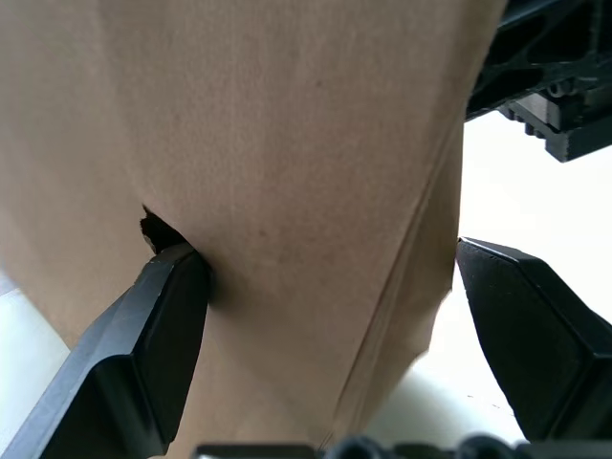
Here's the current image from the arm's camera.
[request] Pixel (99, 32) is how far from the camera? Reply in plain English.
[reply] About 2.8 inches.
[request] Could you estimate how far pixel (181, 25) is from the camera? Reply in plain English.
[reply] Close to 2.5 inches.
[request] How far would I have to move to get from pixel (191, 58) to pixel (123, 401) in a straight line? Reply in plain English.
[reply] Roughly 2.3 inches.
